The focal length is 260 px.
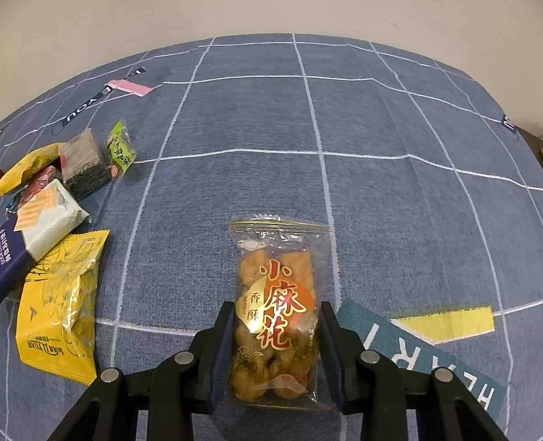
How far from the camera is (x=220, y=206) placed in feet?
0.521

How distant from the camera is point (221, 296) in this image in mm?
129

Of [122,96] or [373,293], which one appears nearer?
[373,293]

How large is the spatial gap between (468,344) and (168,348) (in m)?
0.174

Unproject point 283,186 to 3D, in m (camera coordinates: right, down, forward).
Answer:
(0.008, -0.022, 0.166)

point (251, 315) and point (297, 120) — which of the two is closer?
point (251, 315)

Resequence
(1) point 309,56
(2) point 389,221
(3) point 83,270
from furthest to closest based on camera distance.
(1) point 309,56 → (2) point 389,221 → (3) point 83,270

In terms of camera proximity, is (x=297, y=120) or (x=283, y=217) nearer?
(x=283, y=217)

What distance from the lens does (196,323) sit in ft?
0.397

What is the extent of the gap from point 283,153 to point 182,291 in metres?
0.117

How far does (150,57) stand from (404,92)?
0.372 meters

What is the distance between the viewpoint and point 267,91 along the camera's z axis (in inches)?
9.07

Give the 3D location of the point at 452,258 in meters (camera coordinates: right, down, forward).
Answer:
(0.119, 0.022, 0.136)

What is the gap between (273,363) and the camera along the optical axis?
9.3 centimetres

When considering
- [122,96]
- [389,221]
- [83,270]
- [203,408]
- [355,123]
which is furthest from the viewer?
[122,96]

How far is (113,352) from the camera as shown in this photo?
0.110 m

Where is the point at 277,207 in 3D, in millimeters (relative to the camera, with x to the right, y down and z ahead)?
(3, -8, 157)

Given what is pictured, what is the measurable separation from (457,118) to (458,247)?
0.614ft

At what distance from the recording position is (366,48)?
1.016ft

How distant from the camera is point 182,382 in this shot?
64mm

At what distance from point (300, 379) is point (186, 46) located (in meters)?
0.446

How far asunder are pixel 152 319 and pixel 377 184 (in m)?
0.167

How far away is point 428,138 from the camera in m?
0.198
